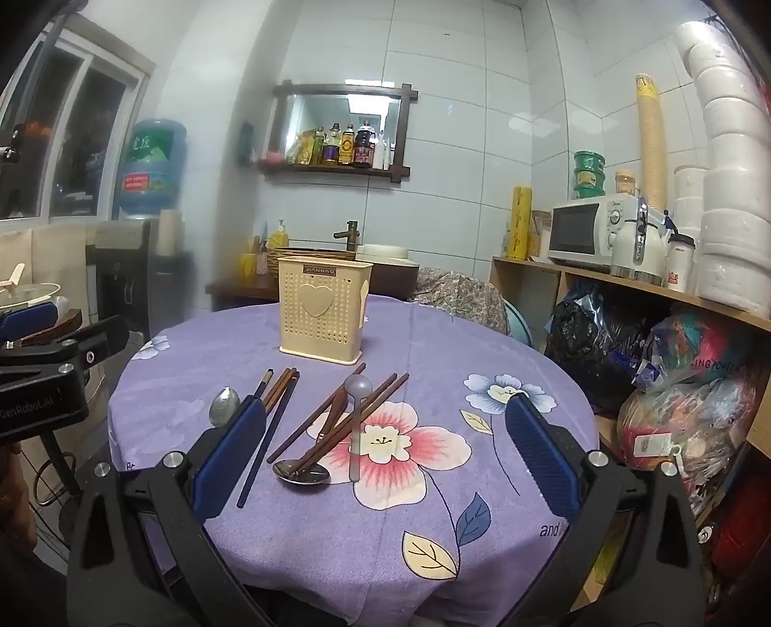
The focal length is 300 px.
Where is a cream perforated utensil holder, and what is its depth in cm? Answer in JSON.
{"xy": [322, 294], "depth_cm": 43.5}
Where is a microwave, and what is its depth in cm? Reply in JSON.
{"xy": [584, 225], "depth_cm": 86.1}
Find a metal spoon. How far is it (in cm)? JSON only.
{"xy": [226, 401], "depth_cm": 27.1}
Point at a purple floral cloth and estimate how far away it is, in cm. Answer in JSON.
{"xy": [445, 530], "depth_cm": 17.2}
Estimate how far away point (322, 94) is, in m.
1.26
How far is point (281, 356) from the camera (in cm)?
45.5
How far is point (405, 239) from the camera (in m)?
1.47
